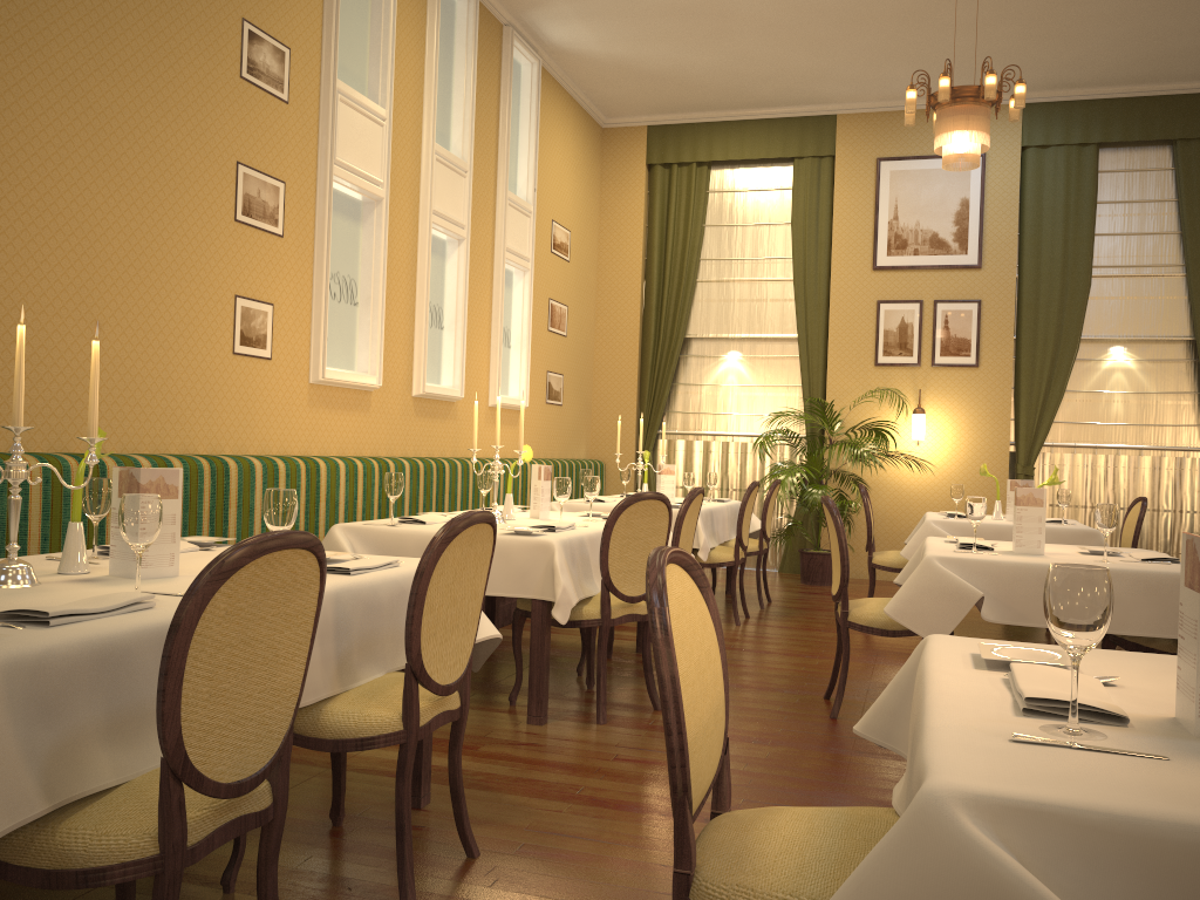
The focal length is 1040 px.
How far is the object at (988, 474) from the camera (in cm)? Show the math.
Edges: (985, 463), (1001, 519)
Real size ≈ 39.1 cm
Size in the image = √((1001 − 985)² + (519 − 463)²) = 58 px
Depth = focal length × real size / size in the image = 1040 × 39.1 / 58 = 701.1 cm
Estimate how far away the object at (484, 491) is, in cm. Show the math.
Edges: (480, 473), (485, 508)
Real size ≈ 18.6 cm
Size in the image = √((485 − 480)² + (508 − 473)²) = 35 px
Depth = focal length × real size / size in the image = 1040 × 18.6 / 35 = 552.7 cm
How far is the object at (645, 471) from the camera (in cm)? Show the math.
Edges: (646, 451), (645, 491)
Real size ≈ 30.3 cm
Size in the image = √((646 − 645)² + (491 − 451)²) = 40 px
Depth = focal length × real size / size in the image = 1040 × 30.3 / 40 = 787.8 cm
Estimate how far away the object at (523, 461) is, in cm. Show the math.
Edges: (527, 444), (504, 517)
Real size ≈ 37.9 cm
Size in the image = √((527 − 504)² + (517 − 444)²) = 77 px
Depth = focal length × real size / size in the image = 1040 × 37.9 / 77 = 511.9 cm
